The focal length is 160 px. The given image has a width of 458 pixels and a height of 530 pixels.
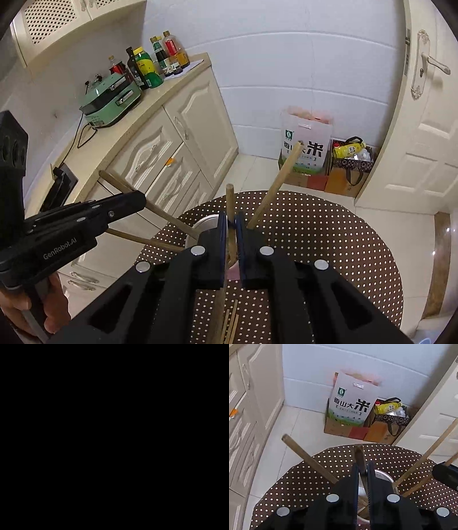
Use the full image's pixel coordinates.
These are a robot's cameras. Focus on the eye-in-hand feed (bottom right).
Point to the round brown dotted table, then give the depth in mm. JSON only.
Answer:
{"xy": [299, 487], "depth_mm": 294}

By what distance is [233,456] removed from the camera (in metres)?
0.595

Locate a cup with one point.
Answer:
(383, 474)

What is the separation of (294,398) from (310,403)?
13.4 centimetres

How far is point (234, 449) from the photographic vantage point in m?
0.607

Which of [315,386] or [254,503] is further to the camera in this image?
[315,386]

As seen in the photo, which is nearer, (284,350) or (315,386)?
(284,350)

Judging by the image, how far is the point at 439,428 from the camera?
3.024 feet

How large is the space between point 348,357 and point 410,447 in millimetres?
781

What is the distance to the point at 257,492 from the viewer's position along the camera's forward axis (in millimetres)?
850

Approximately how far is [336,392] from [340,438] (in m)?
0.401

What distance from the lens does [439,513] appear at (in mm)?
58

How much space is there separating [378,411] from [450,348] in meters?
0.614

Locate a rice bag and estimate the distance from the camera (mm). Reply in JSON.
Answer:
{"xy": [352, 402], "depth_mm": 904}

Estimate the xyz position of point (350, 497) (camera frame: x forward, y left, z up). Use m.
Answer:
(0.081, -0.003, -0.032)

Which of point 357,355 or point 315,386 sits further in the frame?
point 315,386

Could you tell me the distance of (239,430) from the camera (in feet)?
2.045

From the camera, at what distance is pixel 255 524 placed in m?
0.233

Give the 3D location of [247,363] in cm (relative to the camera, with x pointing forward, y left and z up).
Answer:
(53.2, 41.9, 29.6)

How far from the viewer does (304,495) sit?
287 millimetres

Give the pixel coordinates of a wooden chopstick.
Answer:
[359,454]
